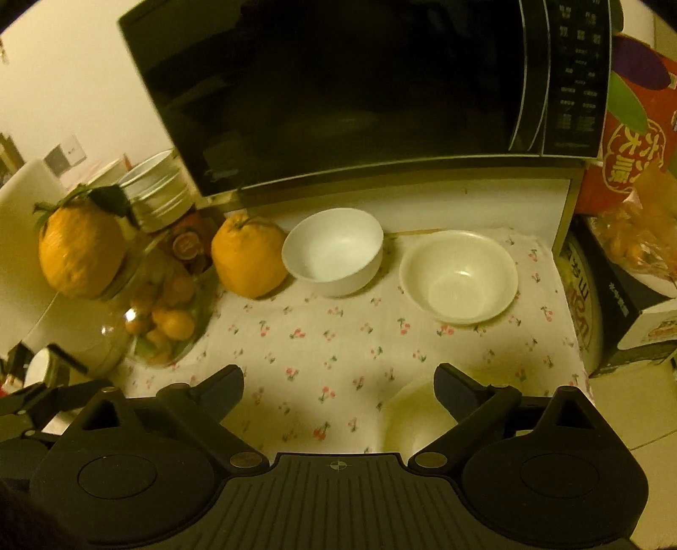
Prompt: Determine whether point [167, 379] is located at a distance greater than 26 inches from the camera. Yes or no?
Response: No.

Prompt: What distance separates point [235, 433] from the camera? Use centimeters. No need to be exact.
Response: Its depth is about 27 centimeters.

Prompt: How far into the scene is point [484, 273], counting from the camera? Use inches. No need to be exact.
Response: Somewhere near 12 inches.

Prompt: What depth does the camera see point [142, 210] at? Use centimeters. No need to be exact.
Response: Depth: 31 centimeters.

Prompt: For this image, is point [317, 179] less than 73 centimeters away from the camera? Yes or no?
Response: Yes.

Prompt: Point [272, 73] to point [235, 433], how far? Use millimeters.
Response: Somewhere around 326 millimeters.

